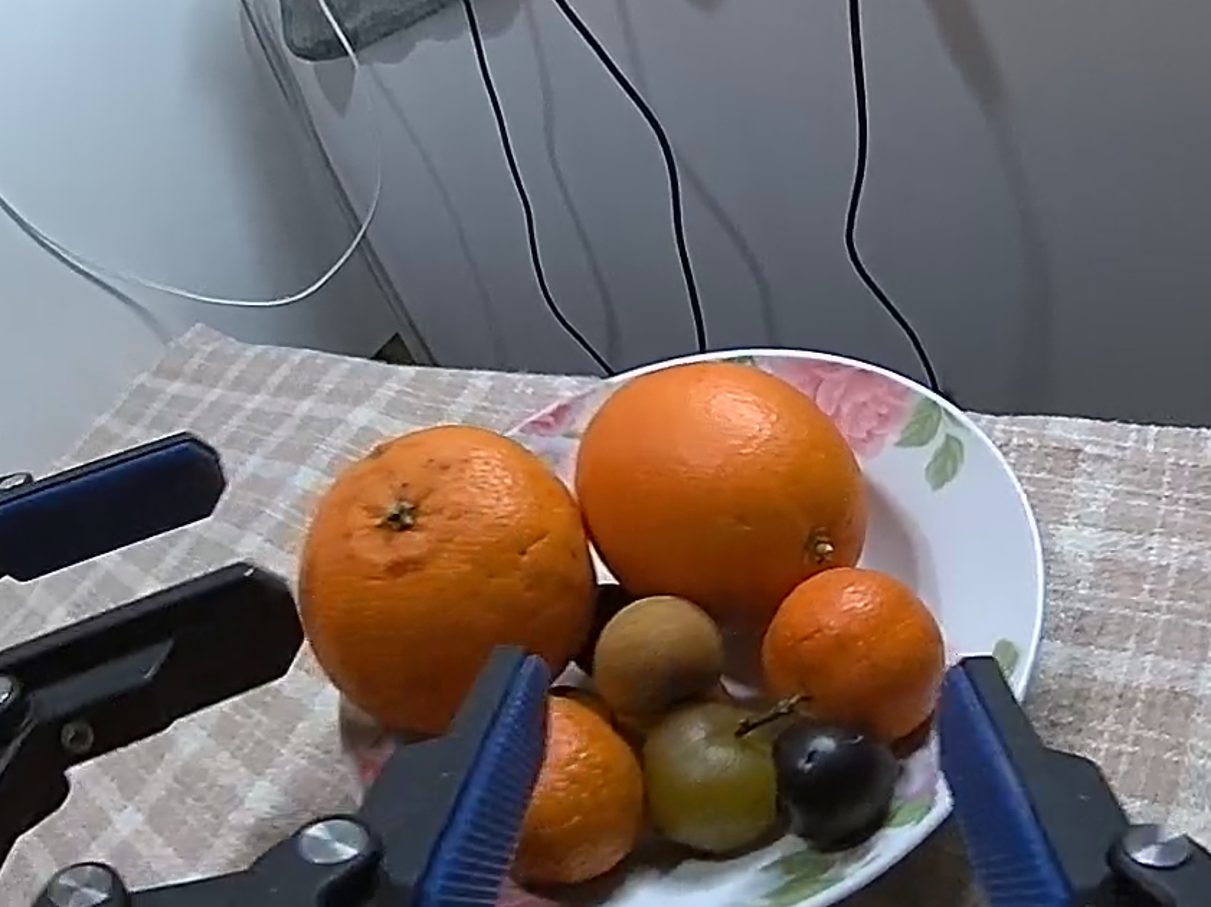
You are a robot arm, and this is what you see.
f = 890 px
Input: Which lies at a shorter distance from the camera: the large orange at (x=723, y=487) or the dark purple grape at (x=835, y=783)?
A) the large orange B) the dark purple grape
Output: B
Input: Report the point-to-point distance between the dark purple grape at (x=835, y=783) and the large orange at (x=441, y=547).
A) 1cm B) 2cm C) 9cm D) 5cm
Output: C
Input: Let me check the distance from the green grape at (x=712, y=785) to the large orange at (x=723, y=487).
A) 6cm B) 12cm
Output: A
